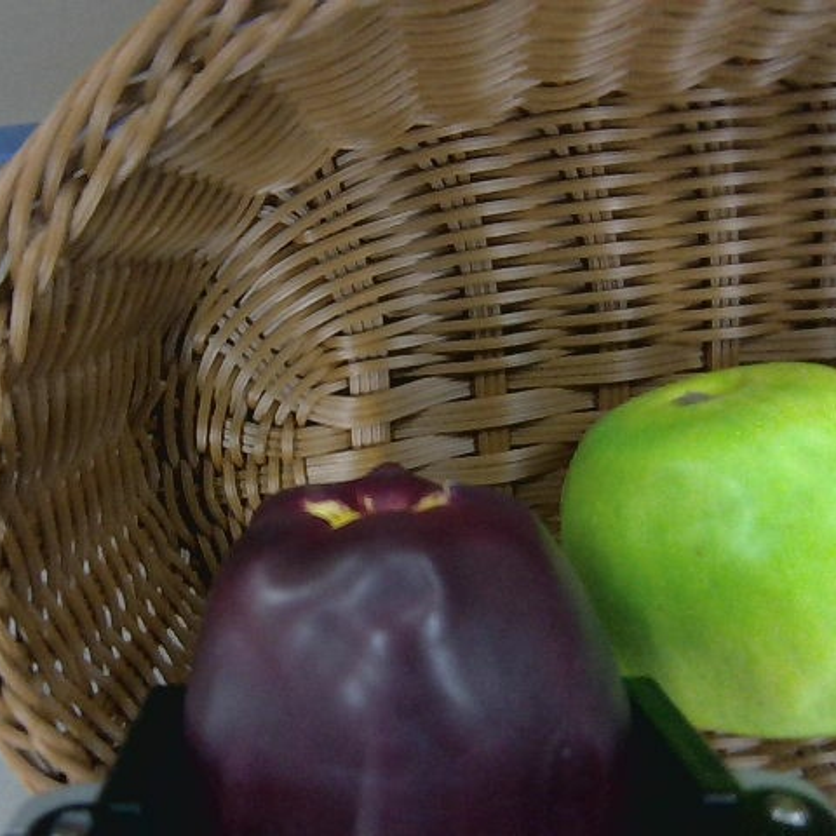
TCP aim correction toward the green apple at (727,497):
right 70 millimeters, up 40 millimeters
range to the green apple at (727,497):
170 millimeters
